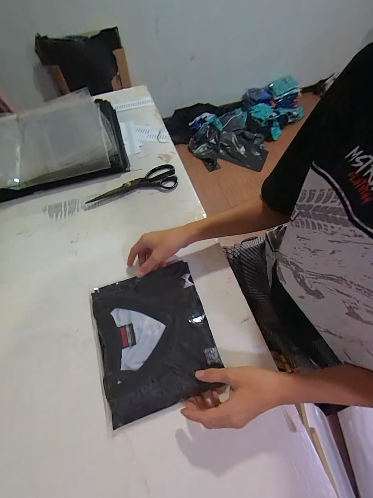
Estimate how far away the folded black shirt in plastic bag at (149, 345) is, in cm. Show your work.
Edge pixels: (128, 279), (170, 407)
Physical size parallel to the image plane ≈ 25.6 cm
Size in pixels = √((170 − 128)² + (407 − 279)²) = 135 px
Focal length ≈ 210 px
Distance from the camera = focal length × physical size / size in pixels = 210 × 25.6 / 135 = 39.8 cm
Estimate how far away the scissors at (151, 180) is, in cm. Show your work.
Edge pixels: (85, 202), (176, 186)
Physical size parallel to the image plane ≈ 24.8 cm
Size in pixels = √((176 − 85)² + (202 − 186)²) = 92 px
Distance from the camera = focal length × physical size / size in pixels = 210 × 24.8 / 92 = 56.6 cm
